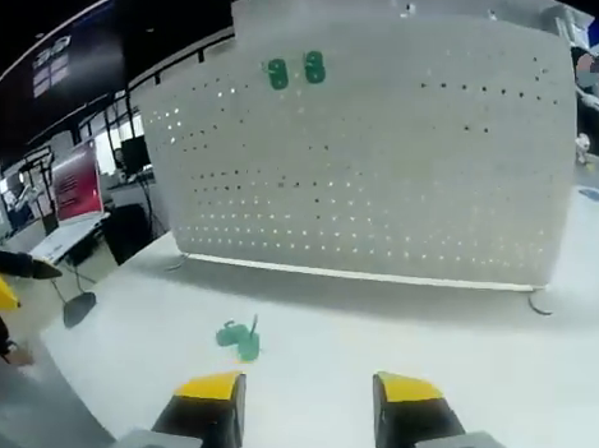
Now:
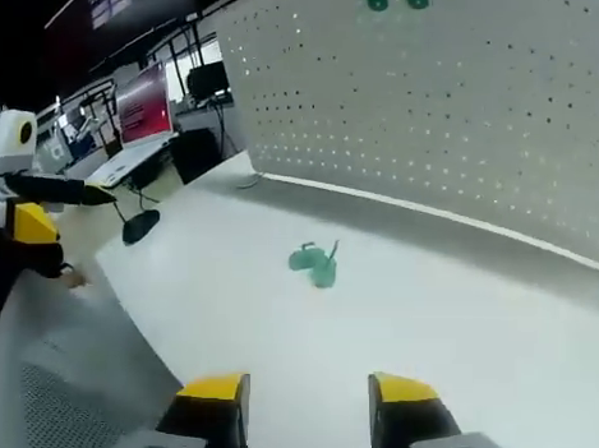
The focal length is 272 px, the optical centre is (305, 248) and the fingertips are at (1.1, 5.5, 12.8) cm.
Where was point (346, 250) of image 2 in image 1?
[266, 322]
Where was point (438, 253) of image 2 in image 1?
[357, 313]
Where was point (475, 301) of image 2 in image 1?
[398, 351]
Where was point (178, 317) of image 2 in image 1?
[122, 394]
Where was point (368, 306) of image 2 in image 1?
[292, 373]
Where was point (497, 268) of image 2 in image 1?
[419, 315]
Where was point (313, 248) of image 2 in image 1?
[235, 325]
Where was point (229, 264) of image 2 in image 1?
[162, 345]
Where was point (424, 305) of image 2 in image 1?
[346, 363]
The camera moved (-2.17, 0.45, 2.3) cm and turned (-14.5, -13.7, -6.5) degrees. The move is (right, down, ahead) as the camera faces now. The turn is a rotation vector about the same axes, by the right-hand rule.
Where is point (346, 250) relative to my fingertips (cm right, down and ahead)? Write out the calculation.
Same point in image 1: (266, 322)
Lens distortion: too large to triangulate
Estimated depth ~ 34.9 cm
Right of the camera = (x - centre x) * depth / focal length = (346 - 305) * 34.9 / 272 = 5.3 cm
Down from the camera = (y - centre y) * depth / focal length = (250 - 248) * 34.9 / 272 = 0.3 cm
From the fingertips = (right, down, depth) - fingertips = (5.3, 0.3, 34.9) - (1.1, 5.5, 12.8) = (4.2, -5.2, 22.1) cm
Between the fingers? no
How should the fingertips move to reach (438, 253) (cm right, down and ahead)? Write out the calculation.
Same point in image 1: (357, 313)
Lens distortion: too large to triangulate
Estimated depth ~ 31.4 cm
Right of the camera ~ 16.8 cm
Down from the camera ~ 0.6 cm
From the fingertips = (right, down, depth) - fingertips = (16.8, 0.6, 31.4) - (1.1, 5.5, 12.8) = (15.7, -4.9, 18.6) cm
Between the fingers? no
